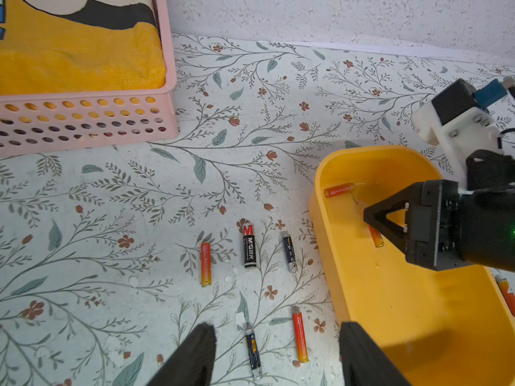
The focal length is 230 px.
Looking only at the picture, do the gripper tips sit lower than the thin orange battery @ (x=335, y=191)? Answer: yes
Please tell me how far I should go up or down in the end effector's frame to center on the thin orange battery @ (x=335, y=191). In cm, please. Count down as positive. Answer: 3.6
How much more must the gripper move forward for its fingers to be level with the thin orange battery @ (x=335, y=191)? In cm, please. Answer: 21.7
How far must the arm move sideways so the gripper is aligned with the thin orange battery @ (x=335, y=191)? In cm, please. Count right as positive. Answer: 6.7
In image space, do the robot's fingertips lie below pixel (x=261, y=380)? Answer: no
